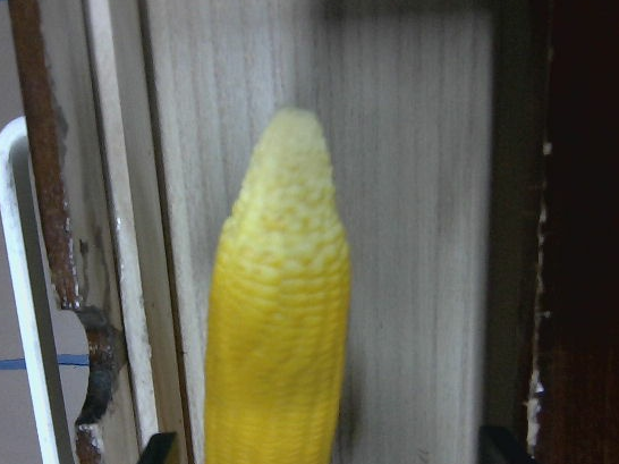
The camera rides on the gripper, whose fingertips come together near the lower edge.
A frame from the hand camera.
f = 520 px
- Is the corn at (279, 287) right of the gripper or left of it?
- left
